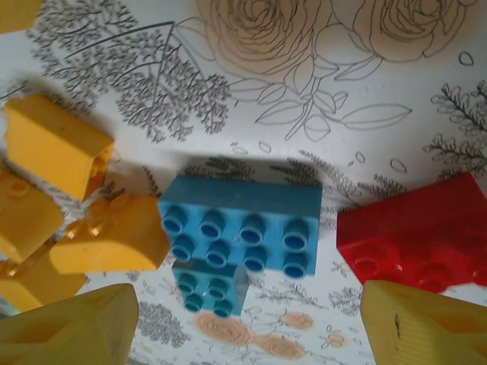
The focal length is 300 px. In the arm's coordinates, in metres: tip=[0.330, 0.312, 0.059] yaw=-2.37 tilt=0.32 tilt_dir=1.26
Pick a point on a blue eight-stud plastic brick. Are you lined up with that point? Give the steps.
Blue eight-stud plastic brick: at (240, 229)
Spot straight below the gripper: (266, 240)
Gap right in the picture ≈ -0.010 m
Gap up in the picture ≈ 0.004 m
Picture right, in the arm's axes = (cos(yaw), sin(yaw)) = (cos(-2.37), sin(-2.37)) = (-0.717, -0.697)
Picture up, in the arm's axes = (-sin(yaw), cos(yaw)) = (0.697, -0.717)
Move = gap right × picture right + gap up × picture up = -0.010 × (-0.717, -0.697) + 0.004 × (0.697, -0.717) = (0.010, 0.004) m
Target = tip + move = (0.330, 0.312) + (0.010, 0.004) = (0.340, 0.316) m
Distance to move = √(0.010² + 0.004²) = 0.011 m
Lined up (within 0.02 m)? 0.011 < 0.02, so yes
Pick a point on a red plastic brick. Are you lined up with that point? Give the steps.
Red plastic brick: at (415, 229)
Spot straight below the gripper: (266, 240)
Gap right in the picture ≈ 0.049 m
Gap up in the picture ≈ 0.016 m
Picture right, in the arm's axes = (cos(yaw), sin(yaw)) = (cos(-2.37), sin(-2.37)) = (-0.717, -0.697)
Picture up, in the arm's axes = (-sin(yaw), cos(yaw)) = (0.697, -0.717)
Move = gap right × picture right + gap up × picture up = 0.049 × (-0.717, -0.697) + 0.016 × (0.697, -0.717) = (-0.024, -0.046) m
Target = tip + move = (0.330, 0.312) + (-0.024, -0.046) = (0.306, 0.266) m
Distance to move = √((-0.024)² + (-0.046)²) = 0.052 m
Lined up (within 0.02 m)? 0.052 ≥ 0.02, so no
